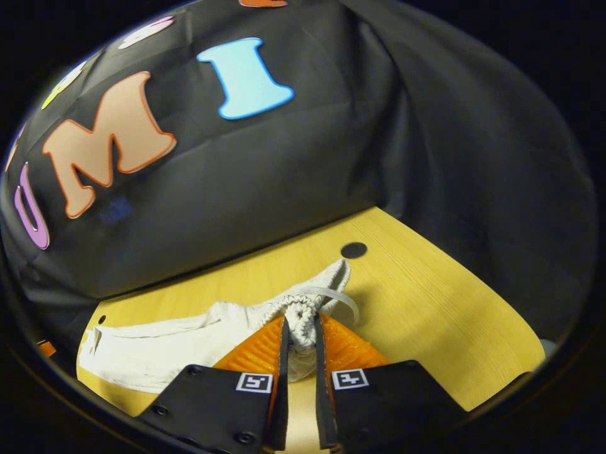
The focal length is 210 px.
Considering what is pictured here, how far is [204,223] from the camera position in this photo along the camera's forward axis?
43.4 centimetres

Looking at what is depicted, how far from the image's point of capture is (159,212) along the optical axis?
389mm

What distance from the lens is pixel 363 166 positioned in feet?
1.58

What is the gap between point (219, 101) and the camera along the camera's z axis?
13.05 inches

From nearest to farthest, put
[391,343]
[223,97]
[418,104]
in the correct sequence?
[391,343], [223,97], [418,104]

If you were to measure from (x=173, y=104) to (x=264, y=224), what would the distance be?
1.325 feet

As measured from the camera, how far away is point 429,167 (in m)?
0.51

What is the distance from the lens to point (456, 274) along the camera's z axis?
273 mm

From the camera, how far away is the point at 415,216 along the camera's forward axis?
1.937 feet

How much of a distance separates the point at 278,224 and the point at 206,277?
0.819ft

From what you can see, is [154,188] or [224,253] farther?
[224,253]

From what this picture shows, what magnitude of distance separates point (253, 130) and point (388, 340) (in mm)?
491

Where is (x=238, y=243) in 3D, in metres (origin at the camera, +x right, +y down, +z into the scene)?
(-0.158, 0.046, 0.484)

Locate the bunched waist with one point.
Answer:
(300, 312)

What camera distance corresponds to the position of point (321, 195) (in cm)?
48.3

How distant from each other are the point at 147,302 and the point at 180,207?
346mm

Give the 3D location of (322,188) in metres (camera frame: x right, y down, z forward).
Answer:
(0.046, -0.103, 0.476)

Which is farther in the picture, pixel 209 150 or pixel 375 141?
pixel 375 141
